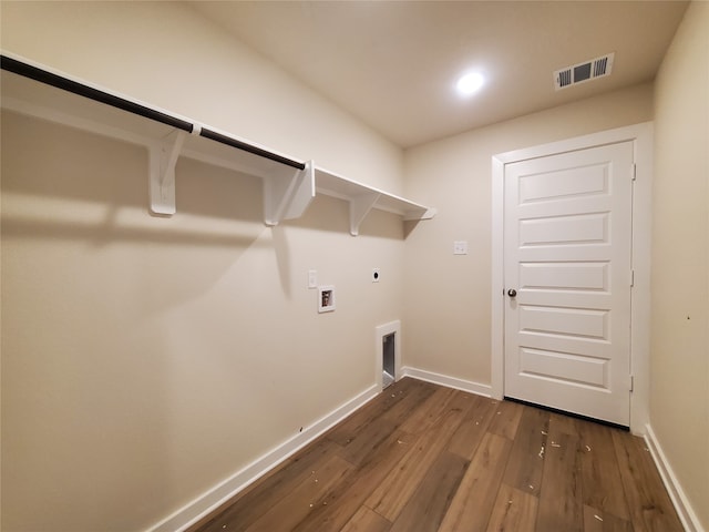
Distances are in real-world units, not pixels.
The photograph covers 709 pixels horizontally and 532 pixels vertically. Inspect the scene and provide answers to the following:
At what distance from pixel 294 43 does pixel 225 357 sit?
1.74 meters

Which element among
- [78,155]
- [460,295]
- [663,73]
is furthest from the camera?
[460,295]

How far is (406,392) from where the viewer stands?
2.56 m

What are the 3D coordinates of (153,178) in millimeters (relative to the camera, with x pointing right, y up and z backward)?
(-851, 368, -1167)

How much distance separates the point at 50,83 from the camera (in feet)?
2.45

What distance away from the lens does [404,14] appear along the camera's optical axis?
4.41 feet

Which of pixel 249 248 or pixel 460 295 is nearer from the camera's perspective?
pixel 249 248

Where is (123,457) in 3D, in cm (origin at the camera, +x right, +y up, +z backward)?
(-93, -77, -111)

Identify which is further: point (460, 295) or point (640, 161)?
point (460, 295)

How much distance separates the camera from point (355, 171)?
2277mm

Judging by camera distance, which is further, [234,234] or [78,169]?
[234,234]

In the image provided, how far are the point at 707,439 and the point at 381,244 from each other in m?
2.10

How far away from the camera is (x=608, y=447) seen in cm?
179

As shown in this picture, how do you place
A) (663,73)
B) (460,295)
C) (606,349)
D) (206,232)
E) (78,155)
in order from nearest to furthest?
(78,155) < (206,232) < (663,73) < (606,349) < (460,295)

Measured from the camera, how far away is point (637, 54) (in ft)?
5.26

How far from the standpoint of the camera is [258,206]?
158 centimetres

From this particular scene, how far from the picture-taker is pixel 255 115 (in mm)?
1571

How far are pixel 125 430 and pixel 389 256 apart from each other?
7.16ft

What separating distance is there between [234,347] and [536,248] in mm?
2324

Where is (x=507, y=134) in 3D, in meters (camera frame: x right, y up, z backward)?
(1.31, 1.12, -2.36)

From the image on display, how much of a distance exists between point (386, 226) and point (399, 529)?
2126mm

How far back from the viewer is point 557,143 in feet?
7.01

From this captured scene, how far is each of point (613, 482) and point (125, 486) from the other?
239cm
